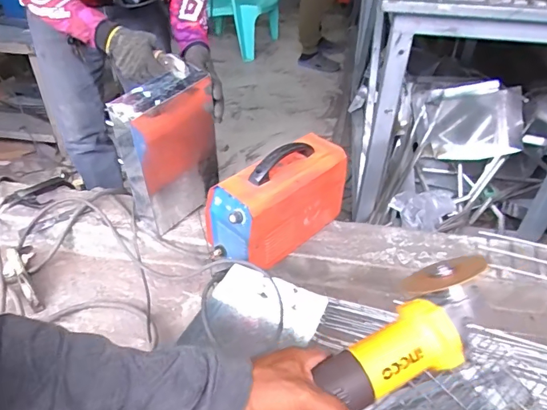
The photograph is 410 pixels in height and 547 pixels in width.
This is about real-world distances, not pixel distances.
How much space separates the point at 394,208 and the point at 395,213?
28mm

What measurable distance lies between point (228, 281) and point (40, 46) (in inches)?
31.55

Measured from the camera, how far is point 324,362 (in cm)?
43.5

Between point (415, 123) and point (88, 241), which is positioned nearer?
point (88, 241)

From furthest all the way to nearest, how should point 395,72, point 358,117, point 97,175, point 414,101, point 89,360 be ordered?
point 358,117 → point 414,101 → point 97,175 → point 395,72 → point 89,360

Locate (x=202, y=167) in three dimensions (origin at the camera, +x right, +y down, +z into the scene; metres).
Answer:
(-0.182, -0.096, 1.082)

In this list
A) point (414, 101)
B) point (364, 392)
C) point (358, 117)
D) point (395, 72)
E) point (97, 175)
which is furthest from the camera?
point (358, 117)

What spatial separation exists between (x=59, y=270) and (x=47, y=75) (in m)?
0.548

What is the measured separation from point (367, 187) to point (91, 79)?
882 mm

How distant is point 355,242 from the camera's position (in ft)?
3.481

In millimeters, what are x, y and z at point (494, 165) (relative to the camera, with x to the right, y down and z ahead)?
(797, -144, 1531)

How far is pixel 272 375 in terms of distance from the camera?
1.264 ft

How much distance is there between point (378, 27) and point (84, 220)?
3.919 ft

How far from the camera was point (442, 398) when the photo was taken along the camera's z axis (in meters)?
0.696

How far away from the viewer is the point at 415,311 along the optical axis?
45.7cm

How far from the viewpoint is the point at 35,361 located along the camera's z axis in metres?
0.317

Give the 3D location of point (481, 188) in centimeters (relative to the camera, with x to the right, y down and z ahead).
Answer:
(71.1, -5.8, 144.8)

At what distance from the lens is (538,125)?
1.692 m

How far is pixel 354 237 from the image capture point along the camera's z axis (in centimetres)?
107.6

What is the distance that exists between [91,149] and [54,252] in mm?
363

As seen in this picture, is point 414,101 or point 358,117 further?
point 358,117

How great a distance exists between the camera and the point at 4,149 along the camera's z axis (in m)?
1.984

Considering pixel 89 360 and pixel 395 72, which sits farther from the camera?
pixel 395 72
